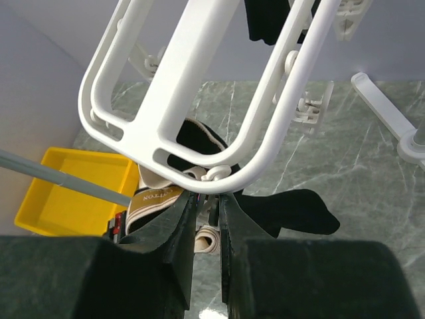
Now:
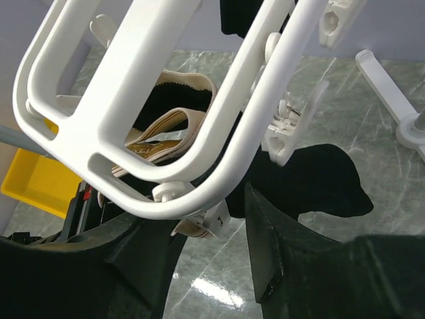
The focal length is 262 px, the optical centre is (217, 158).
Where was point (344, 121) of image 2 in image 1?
[345, 140]
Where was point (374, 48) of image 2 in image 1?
[368, 71]
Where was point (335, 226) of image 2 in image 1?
hidden
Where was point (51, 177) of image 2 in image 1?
[63, 207]
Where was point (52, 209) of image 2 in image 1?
hidden
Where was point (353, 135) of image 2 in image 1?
[355, 153]
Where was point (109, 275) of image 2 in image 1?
on the gripper
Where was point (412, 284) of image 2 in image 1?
on the gripper
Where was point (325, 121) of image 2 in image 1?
[326, 141]
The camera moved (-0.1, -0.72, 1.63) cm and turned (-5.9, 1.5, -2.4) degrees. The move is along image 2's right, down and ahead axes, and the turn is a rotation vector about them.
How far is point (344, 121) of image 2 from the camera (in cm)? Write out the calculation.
In image 1: (345, 140)
Lens distortion: small
Corrected for the turn = (345, 140) rotated by (5.9, -1.5, 2.4) degrees = (339, 118)
Parallax in x = 339 - 344 = -5 px, too small to triangulate
Estimated depth: about 50.9 cm
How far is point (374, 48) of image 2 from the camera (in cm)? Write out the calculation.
In image 1: (368, 71)
Lens distortion: small
Corrected for the turn = (368, 71) rotated by (5.9, -1.5, 2.4) degrees = (369, 48)
Parallax in x = 369 - 374 = -5 px, too small to triangulate
Estimated depth: about 50.3 cm
